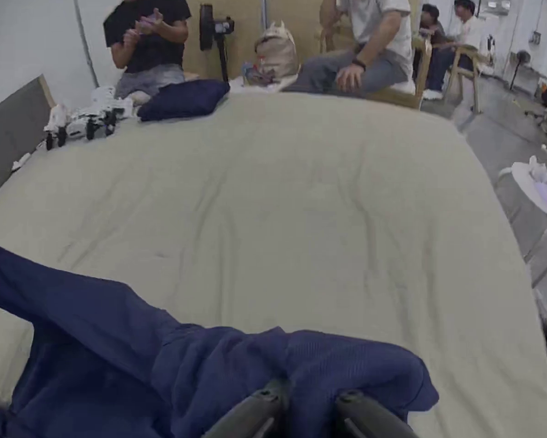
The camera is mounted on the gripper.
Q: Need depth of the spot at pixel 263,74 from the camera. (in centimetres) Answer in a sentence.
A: The spot at pixel 263,74 lies at roughly 153 cm from the camera.
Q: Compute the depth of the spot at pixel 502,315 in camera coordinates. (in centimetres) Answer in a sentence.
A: In camera coordinates, the spot at pixel 502,315 has a depth of 25 cm.
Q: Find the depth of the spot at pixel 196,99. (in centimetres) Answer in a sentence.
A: From where the picture was taken, the spot at pixel 196,99 is about 81 cm away.
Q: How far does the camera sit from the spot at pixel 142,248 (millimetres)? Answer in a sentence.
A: The camera sees the spot at pixel 142,248 at a depth of 400 mm.
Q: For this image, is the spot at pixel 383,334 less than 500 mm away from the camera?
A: yep
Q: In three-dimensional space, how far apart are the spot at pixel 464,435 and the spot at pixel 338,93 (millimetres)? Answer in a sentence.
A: In the real scene, the spot at pixel 464,435 and the spot at pixel 338,93 are separated by 1256 mm, point to point.
